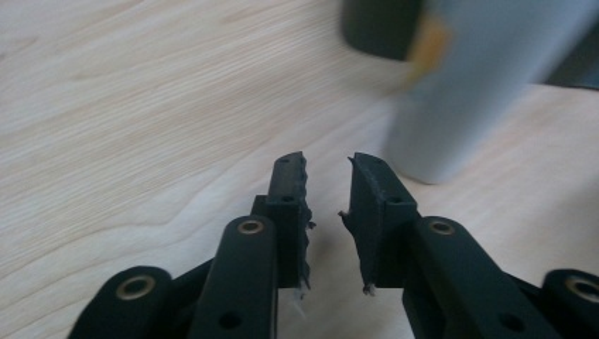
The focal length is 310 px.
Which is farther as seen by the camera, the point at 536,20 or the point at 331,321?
the point at 331,321

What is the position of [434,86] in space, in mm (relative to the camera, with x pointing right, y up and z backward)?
(39, 24, -88)

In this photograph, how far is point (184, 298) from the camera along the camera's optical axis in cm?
6.4

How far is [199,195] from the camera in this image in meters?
0.13

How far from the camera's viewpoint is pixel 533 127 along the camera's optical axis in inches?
5.45

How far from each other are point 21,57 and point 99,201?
124 mm

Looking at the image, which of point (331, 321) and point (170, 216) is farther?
point (170, 216)

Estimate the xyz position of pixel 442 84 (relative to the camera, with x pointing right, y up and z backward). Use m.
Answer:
(0.040, 0.024, -0.085)

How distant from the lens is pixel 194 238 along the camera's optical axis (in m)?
0.12

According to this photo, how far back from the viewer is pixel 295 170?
0.303ft

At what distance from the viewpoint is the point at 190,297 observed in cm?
6.5

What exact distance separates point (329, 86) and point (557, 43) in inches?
3.87

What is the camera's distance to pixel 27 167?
14.7cm

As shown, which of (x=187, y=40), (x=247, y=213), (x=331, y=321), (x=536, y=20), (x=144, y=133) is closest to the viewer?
(x=536, y=20)

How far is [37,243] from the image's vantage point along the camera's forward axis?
128mm

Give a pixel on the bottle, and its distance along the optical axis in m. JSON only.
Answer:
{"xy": [466, 91], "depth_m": 0.084}

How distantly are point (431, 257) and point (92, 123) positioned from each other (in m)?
0.17

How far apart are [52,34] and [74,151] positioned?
10.0 centimetres
